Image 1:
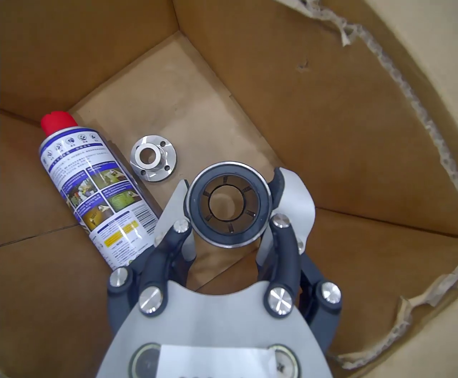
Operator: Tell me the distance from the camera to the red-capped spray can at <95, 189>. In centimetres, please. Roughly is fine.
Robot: 15 cm
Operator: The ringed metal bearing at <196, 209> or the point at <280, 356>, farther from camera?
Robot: the ringed metal bearing at <196, 209>
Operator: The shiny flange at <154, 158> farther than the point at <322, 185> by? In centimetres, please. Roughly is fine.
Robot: 5 cm
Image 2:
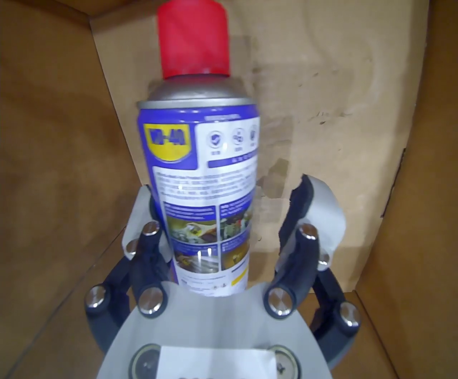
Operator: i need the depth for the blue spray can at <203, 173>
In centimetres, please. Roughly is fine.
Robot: 7 cm
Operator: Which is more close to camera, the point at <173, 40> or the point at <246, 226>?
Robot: the point at <173, 40>
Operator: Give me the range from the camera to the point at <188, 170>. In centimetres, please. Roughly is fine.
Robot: 7 cm
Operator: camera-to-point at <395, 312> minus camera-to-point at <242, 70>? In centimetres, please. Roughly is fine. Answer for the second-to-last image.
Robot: -9 cm
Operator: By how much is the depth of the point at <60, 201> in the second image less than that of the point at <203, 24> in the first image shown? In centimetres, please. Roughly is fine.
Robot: 7 cm
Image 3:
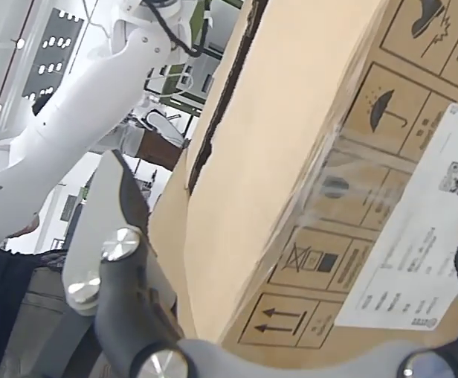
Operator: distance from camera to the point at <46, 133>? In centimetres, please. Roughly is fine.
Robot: 48 cm
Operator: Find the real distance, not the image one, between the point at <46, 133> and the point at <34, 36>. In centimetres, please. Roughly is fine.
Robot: 724 cm
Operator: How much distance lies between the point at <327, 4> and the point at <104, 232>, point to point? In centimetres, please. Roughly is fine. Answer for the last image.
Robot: 12 cm
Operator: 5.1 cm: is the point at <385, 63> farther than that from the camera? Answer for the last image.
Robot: yes
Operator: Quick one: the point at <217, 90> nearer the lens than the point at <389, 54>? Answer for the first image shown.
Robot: no
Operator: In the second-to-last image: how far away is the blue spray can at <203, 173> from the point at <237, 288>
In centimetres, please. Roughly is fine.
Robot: 8 cm
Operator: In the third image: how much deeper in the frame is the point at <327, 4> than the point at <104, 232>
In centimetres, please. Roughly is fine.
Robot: 4 cm
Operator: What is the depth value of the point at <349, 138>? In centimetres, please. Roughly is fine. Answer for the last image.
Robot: 12 cm
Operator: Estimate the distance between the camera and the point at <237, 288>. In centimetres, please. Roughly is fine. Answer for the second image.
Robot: 11 cm
